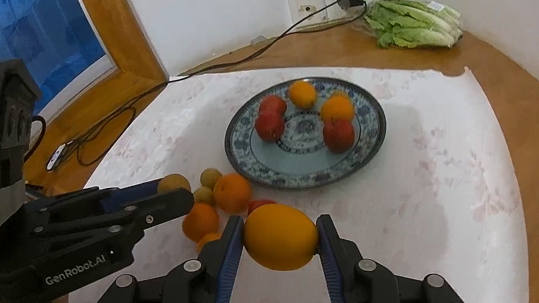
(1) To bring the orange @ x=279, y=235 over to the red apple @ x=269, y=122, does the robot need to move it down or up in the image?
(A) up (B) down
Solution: (A) up
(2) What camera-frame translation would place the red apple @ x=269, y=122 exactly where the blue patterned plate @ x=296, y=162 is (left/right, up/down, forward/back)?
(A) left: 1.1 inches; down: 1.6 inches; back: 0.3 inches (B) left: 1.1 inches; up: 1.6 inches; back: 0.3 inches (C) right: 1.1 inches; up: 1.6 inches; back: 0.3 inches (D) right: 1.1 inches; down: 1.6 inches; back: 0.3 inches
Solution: (D) right: 1.1 inches; down: 1.6 inches; back: 0.3 inches
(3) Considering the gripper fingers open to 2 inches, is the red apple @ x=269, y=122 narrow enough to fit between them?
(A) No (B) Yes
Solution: (B) Yes
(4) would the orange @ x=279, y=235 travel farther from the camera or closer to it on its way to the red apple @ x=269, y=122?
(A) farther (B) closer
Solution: (A) farther
